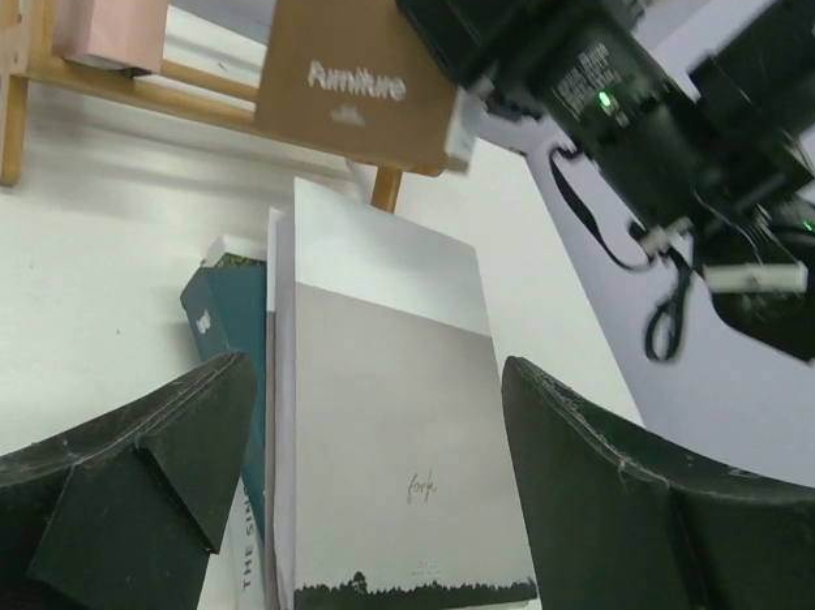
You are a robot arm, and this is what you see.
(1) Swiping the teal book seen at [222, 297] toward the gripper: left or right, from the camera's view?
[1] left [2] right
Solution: 2
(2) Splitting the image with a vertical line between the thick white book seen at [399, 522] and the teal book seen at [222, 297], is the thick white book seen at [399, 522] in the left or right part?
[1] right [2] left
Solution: 1
